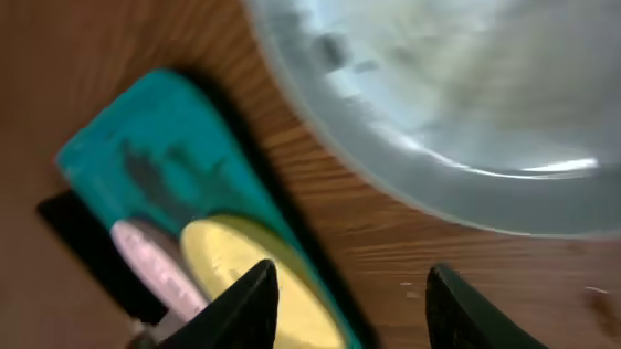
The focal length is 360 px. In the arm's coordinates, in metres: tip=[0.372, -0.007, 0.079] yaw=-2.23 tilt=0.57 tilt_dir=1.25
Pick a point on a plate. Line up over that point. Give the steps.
Plate: pixel (498, 62)
Where the gripper would land: (454, 132)
Offset right in the image ~ 0.011 m
Offset up in the image ~ 0.034 m
Image right, in the arm's axes = (cos(yaw), sin(yaw)) = (cos(-2.23), sin(-2.23)) = (-0.612, -0.790)
Image up, in the arm's axes = (-sin(yaw), cos(yaw)) = (0.790, -0.612)
Move = offset right * image right + offset up * image up = 0.011 * (-0.612, -0.790) + 0.034 * (0.790, -0.612) = (0.020, -0.029) m
Target = tip + move = (0.372, -0.007) + (0.020, -0.029) = (0.392, -0.036) m
Distance to move = sqrt(0.020**2 + (-0.029)**2) = 0.035 m
Lined up before moving (within 0.02 m)? 0.035 >= 0.02, so no
